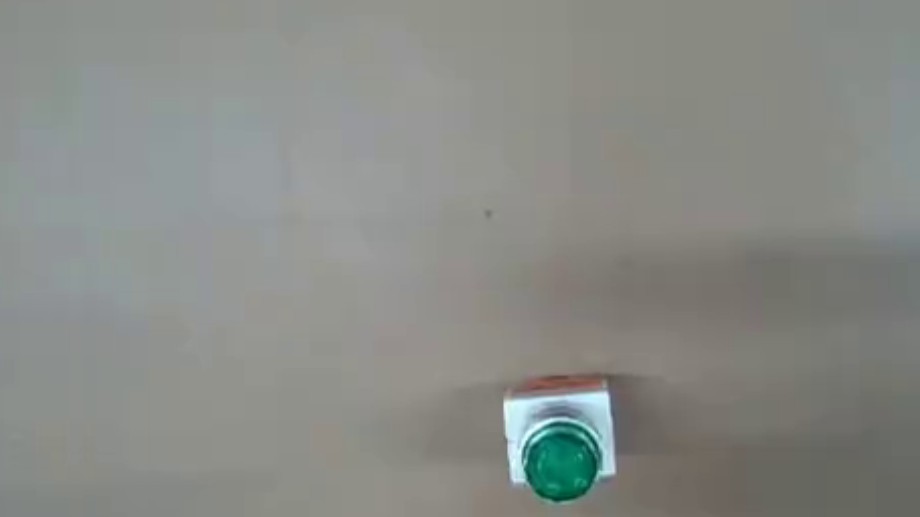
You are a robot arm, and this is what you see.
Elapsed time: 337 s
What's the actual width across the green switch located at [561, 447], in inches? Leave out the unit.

0.9

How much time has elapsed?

337 s

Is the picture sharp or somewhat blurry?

Somewhat blurry

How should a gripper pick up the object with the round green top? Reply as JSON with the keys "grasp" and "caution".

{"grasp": "Come down from above and close gently on opposite sides of the white body", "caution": "Avoid pressing down on the green top or squeezing hard"}

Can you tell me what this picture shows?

A small white carton-like object with a round green top stands on a plain greyish-beige surface, seen from above.

